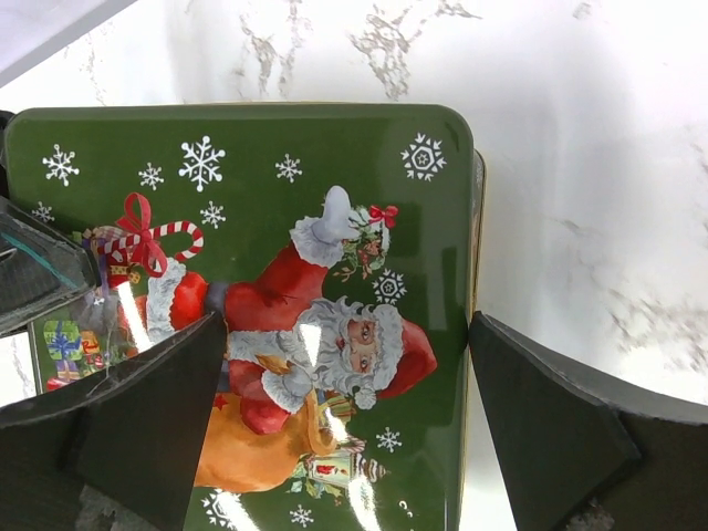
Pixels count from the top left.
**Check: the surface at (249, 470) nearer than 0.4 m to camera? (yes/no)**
Yes

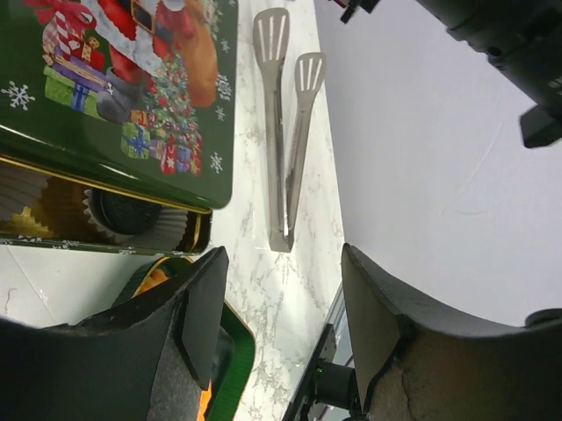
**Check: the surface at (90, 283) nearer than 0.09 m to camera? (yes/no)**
No

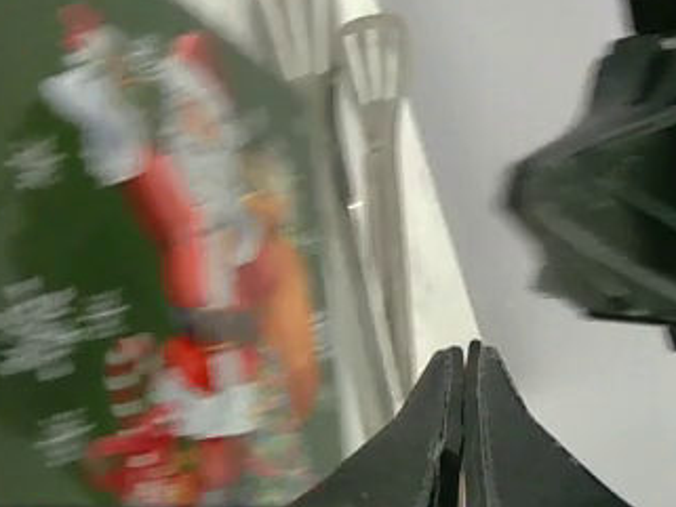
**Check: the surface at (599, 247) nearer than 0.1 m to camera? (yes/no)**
No

